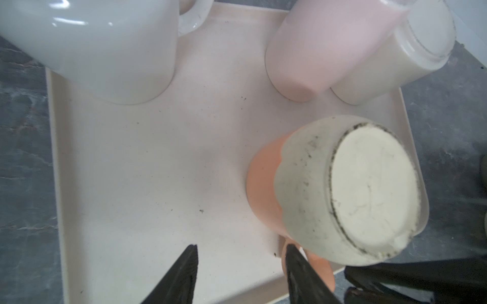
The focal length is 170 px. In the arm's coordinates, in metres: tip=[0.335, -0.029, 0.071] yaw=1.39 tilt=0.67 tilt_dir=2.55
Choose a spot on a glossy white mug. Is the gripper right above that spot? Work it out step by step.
Glossy white mug: at (92, 47)
Going straight down, the gripper lands at: (218, 224)
Offset right in the image ≈ -0.073 m
Offset up in the image ≈ 0.093 m
Image right, in the arm's axes = (cos(yaw), sin(yaw)) = (cos(1.39), sin(1.39)) = (0.180, 0.984)
Image up, in the arm's axes = (-sin(yaw), cos(yaw)) = (-0.984, 0.180)
Move = offset right · image right + offset up · image up = -0.073 · (0.180, 0.984) + 0.093 · (-0.984, 0.180) = (-0.105, -0.055) m
Target = tip + move = (0.335, -0.029) + (-0.105, -0.055) = (0.230, -0.084) m
Distance to move = √((-0.105)² + (-0.055)²) = 0.119 m
Lined up (within 0.02 m)? 0.119 ≥ 0.02, so no
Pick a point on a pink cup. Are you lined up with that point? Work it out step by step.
Pink cup: at (329, 47)
Going straight down, the gripper lands at: (218, 224)
Offset right in the image ≈ 0.070 m
Offset up in the image ≈ 0.132 m
Image right, in the arm's axes = (cos(yaw), sin(yaw)) = (cos(1.39), sin(1.39)) = (0.180, 0.984)
Image up, in the arm's axes = (-sin(yaw), cos(yaw)) = (-0.984, 0.180)
Move = offset right · image right + offset up · image up = 0.070 · (0.180, 0.984) + 0.132 · (-0.984, 0.180) = (-0.117, 0.093) m
Target = tip + move = (0.335, -0.029) + (-0.117, 0.093) = (0.218, 0.064) m
Distance to move = √((-0.117)² + 0.093²) = 0.149 m
Lined up (within 0.02 m)? 0.149 ≥ 0.02, so no
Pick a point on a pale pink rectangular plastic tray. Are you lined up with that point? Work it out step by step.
Pale pink rectangular plastic tray: at (132, 171)
Going straight down, the gripper lands at: (218, 224)
Offset right in the image ≈ -0.073 m
Offset up in the image ≈ 0.045 m
Image right, in the arm's axes = (cos(yaw), sin(yaw)) = (cos(1.39), sin(1.39)) = (0.180, 0.984)
Image up, in the arm's axes = (-sin(yaw), cos(yaw)) = (-0.984, 0.180)
Move = offset right · image right + offset up · image up = -0.073 · (0.180, 0.984) + 0.045 · (-0.984, 0.180) = (-0.057, -0.064) m
Target = tip + move = (0.335, -0.029) + (-0.057, -0.064) = (0.278, -0.093) m
Distance to move = √((-0.057)² + (-0.064)²) = 0.086 m
Lined up (within 0.02 m)? 0.086 ≥ 0.02, so no
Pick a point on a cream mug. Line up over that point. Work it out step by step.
Cream mug: at (395, 60)
Going straight down, the gripper lands at: (218, 224)
Offset right in the image ≈ 0.145 m
Offset up in the image ≈ 0.136 m
Image right, in the arm's axes = (cos(yaw), sin(yaw)) = (cos(1.39), sin(1.39)) = (0.180, 0.984)
Image up, in the arm's axes = (-sin(yaw), cos(yaw)) = (-0.984, 0.180)
Move = offset right · image right + offset up · image up = 0.145 · (0.180, 0.984) + 0.136 · (-0.984, 0.180) = (-0.108, 0.167) m
Target = tip + move = (0.335, -0.029) + (-0.108, 0.167) = (0.227, 0.138) m
Distance to move = √((-0.108)² + 0.167²) = 0.199 m
Lined up before the move (within 0.02 m)? 0.199 ≥ 0.02, so no
